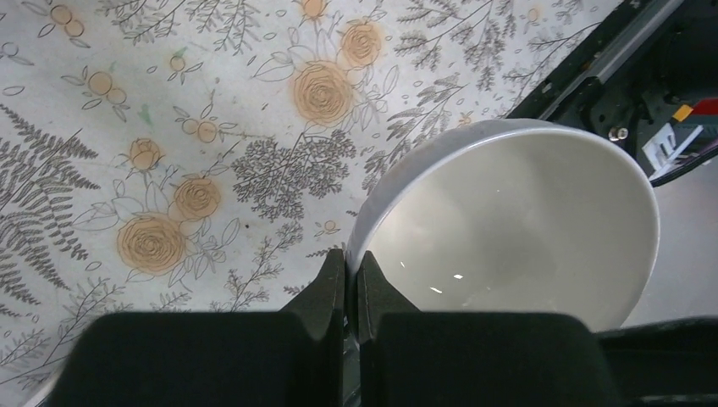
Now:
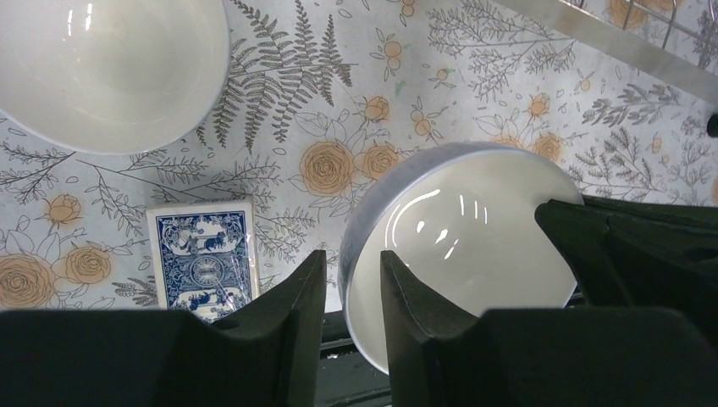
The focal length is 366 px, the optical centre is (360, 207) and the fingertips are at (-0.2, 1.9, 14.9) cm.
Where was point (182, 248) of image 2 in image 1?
out of view
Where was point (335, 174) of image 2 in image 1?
[165, 242]
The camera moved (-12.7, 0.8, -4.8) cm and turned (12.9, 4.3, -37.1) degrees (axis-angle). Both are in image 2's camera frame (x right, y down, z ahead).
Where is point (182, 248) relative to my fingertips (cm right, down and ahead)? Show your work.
Same point in image 1: out of view, so can't triangulate
Estimated depth ≈ 23.6 cm
Right of the camera = (x - centre x) * depth / focal length = (182 - 360) * 23.6 / 366 = -11.5 cm
Down from the camera = (y - centre y) * depth / focal length = (248 - 207) * 23.6 / 366 = 2.6 cm
Offset = (right, down, depth) - fingertips = (-11.5, 2.6, 23.6) - (-0.2, 1.9, 14.9) = (-11.3, 0.7, 8.7) cm
Between the fingers? no
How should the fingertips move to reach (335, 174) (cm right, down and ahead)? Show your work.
Same point in image 1: (165, 242)
Lens distortion: small
Corrected for the turn = (165, 242) rotated by (-12.9, -4.3, 37.1) degrees = (122, 182)
Shift in x = 122 - 335 = -213 px
Pixels from centre = 122 - 360 = -238 px
Depth = (focal length * move right - pixels from centre * move ahead) / shift = (366 * (-12.7) - (-238) * (-4.8)) / (-213) = (-4648.2 - 1142.4) / (-213) = -5790.6 / (-213) = 27.2 cm
Right of the camera = (x - centre x) * depth / focal length = (335 - 360) * 27.2 / 366 = -1.9 cm
Down from the camera = (y - centre y) * depth / focal length = (174 - 207) * 27.2 / 366 = -2.5 cm
Offset = (right, down, depth) - fingertips = (-1.9, -2.5, 27.2) - (-0.2, 1.9, 14.9) = (-1.7, -4.4, 12.3) cm
Between the fingers? no
